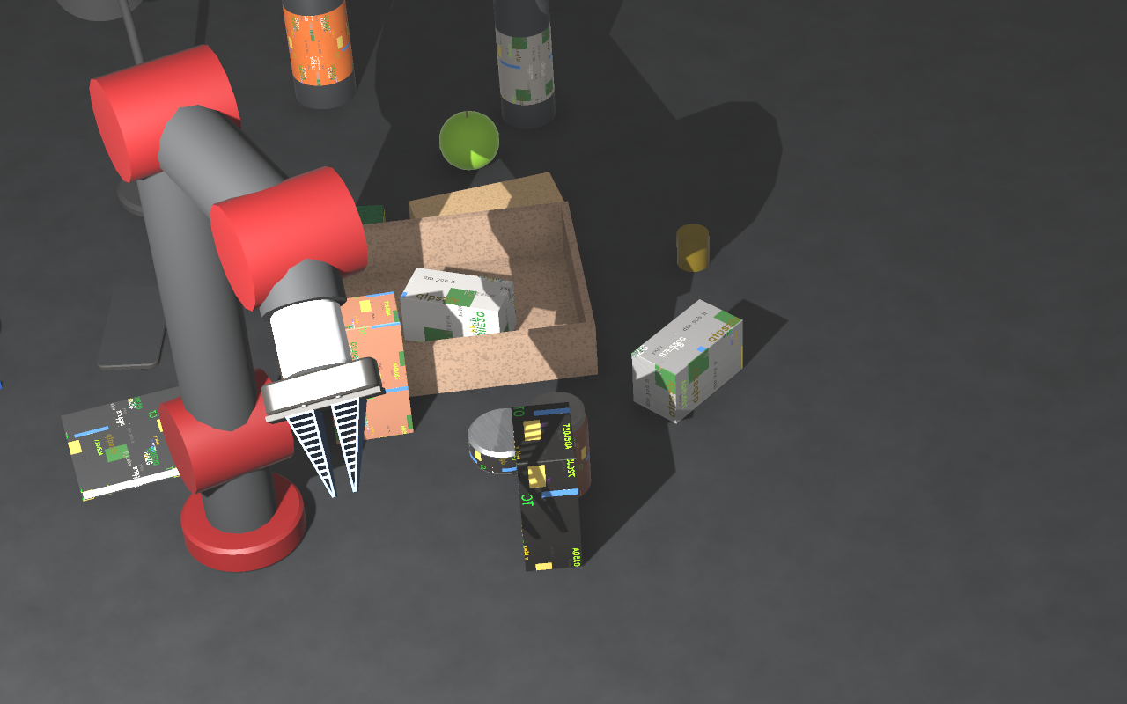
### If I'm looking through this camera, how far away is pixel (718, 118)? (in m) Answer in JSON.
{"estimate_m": 3.15}

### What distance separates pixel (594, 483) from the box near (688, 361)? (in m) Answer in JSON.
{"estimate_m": 0.18}

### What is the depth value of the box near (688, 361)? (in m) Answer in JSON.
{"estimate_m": 2.62}

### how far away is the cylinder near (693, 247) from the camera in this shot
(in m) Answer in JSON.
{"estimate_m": 2.85}

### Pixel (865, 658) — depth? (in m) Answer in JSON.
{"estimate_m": 2.36}

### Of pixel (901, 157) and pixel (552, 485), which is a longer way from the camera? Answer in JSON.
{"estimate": "pixel (901, 157)"}

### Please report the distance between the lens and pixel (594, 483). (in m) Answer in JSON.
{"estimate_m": 2.58}

